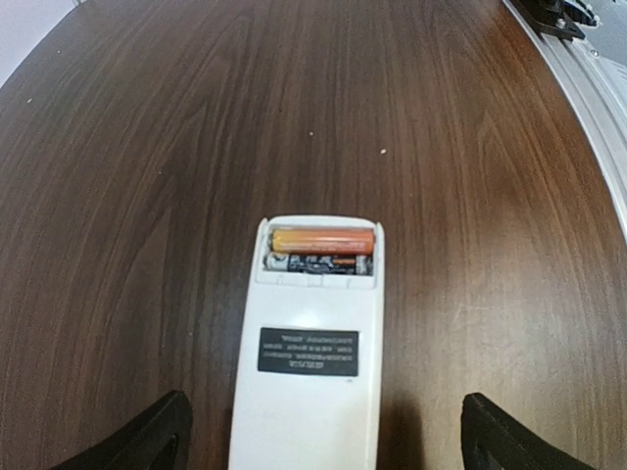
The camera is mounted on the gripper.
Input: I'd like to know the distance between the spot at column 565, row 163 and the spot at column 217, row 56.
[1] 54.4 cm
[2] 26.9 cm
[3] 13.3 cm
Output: 2
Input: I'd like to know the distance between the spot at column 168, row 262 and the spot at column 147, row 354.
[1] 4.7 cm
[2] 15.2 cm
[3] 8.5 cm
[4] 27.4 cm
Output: 1
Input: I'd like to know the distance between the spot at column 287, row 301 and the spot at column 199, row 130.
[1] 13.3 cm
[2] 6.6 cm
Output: 1
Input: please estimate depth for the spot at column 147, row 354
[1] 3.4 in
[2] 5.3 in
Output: 2
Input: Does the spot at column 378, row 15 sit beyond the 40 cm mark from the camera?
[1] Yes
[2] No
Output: 2
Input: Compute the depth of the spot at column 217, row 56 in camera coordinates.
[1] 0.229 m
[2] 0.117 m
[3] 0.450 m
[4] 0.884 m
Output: 1
